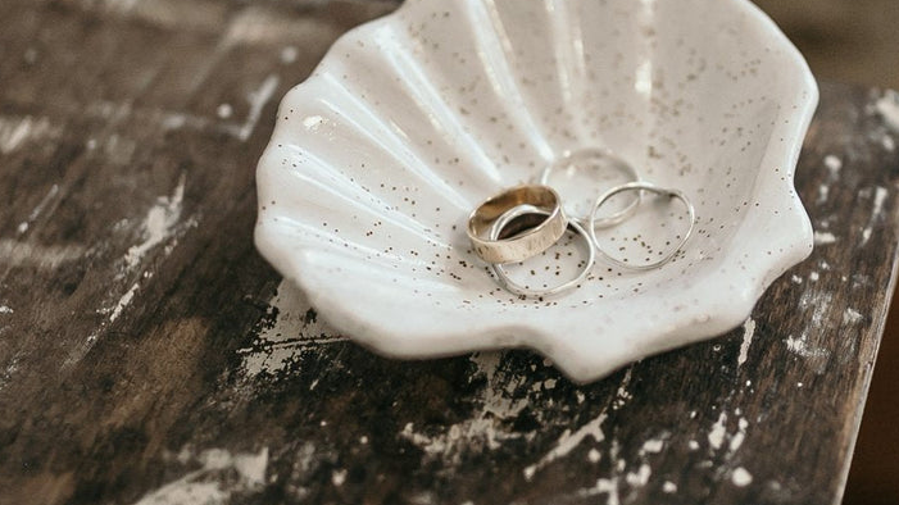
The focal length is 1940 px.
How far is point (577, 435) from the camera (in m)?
0.334
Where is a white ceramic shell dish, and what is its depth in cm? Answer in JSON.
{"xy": [514, 117], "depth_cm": 38.0}
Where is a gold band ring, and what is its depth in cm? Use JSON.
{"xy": [518, 241], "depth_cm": 34.7}
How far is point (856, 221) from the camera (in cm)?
37.1
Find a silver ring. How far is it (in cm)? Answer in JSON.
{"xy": [641, 190], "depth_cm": 36.8}
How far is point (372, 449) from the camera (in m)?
0.333
